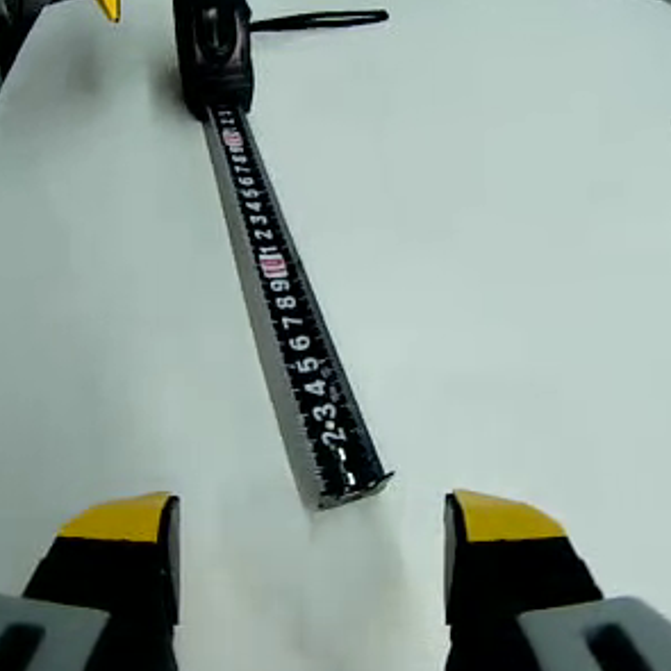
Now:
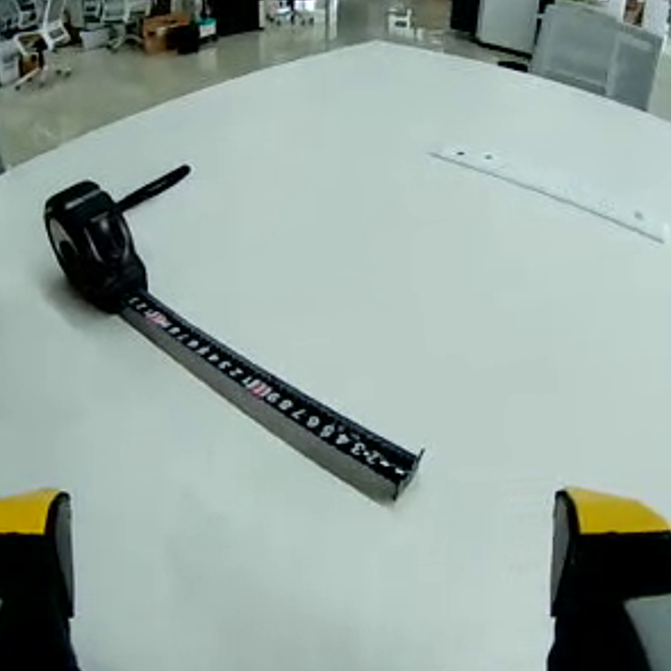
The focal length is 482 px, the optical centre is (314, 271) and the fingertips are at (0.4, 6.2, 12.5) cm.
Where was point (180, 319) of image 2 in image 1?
[255, 151]
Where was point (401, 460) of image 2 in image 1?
[362, 465]
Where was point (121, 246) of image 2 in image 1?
[229, 48]
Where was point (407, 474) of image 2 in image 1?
[357, 489]
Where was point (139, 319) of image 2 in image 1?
[214, 134]
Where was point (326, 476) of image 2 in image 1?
[272, 422]
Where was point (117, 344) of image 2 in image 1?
[179, 151]
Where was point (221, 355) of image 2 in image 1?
[265, 208]
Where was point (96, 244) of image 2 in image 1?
[199, 36]
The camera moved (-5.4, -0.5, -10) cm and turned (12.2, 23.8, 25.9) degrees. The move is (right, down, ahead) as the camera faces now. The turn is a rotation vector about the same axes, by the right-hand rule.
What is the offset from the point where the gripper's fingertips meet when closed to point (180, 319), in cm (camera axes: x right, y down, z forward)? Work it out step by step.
Match in image 1: (255, 151)
Lens distortion: small
Without the rotation = (255, 151) rotated by (-12.2, -23.8, -25.9) degrees = (6, 335)
Shift in x = 6 - 180 = -174 px
Pixels from centre = 6 - 314 = -308 px
Depth = (focal length * move right - pixels from centre * move ahead) / shift = (482 * (-5.4) - (-308) * (-10)) / (-174) = (-2602.8 - 3080) / (-174) = -5682.8 / (-174) = 32.7 cm
Right of the camera ≈ -9.3 cm
Down from the camera ≈ 3.4 cm
From the fingertips = (right, down, depth) - fingertips = (-9.3, 3.4, 32.7) - (0.4, 6.2, 12.5) = (-9.7, -2.8, 20.2) cm
Would closing now pinch that exact spot? no
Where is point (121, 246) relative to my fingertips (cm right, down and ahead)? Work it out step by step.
Match in image 1: (229, 48)
Lens distortion: significant, but it mostly cancels in the depth
Without the rotation = (229, 48) rotated by (-12.2, -23.8, -25.9) degrees = (-74, 243)
Shift in x = -74 - 121 = -195 px
Pixels from centre = -74 - 314 = -388 px
Depth = (focal length * move right - pixels from centre * move ahead) / shift = (482 * (-5.4) - (-388) * (-10)) / (-195) = (-2602.8 - 3880) / (-195) = -6482.8 / (-195) = 33.2 cm
Right of the camera ≈ -14.1 cm
Down from the camera ≈ -1.8 cm
From the fingertips = (right, down, depth) - fingertips = (-14.1, -1.8, 33.2) - (0.4, 6.2, 12.5) = (-14.5, -8.0, 20.7) cm
Would closing now pinch that exact spot? no
